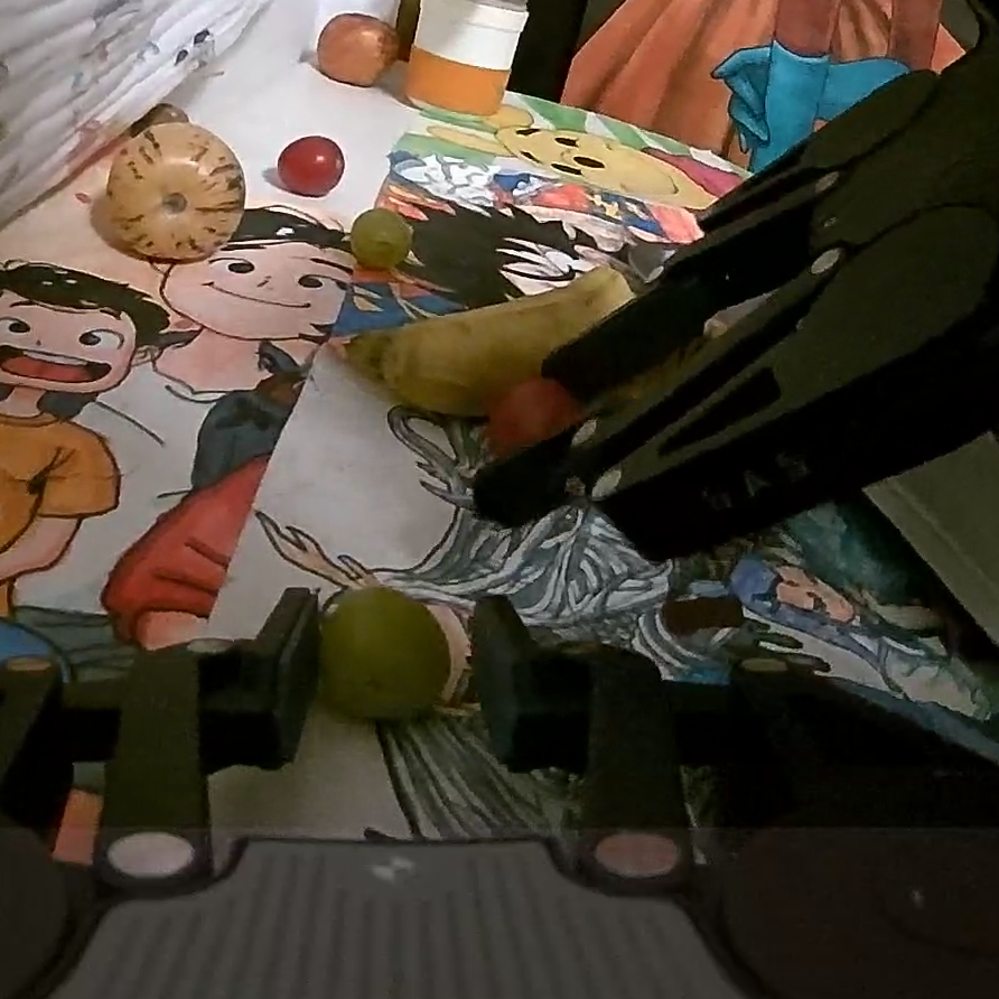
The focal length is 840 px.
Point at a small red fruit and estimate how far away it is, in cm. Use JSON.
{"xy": [309, 164], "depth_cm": 38.7}
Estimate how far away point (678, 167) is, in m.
0.624
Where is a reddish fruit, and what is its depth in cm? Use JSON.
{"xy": [356, 48], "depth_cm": 60.4}
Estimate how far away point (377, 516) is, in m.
0.204
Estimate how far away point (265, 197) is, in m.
0.383
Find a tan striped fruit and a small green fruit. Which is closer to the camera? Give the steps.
Tan striped fruit: pixel (171, 192), depth ≈ 28.4 cm
Small green fruit: pixel (384, 651), depth ≈ 15.0 cm
Depths: 15.0 < 28.4
Closer: small green fruit
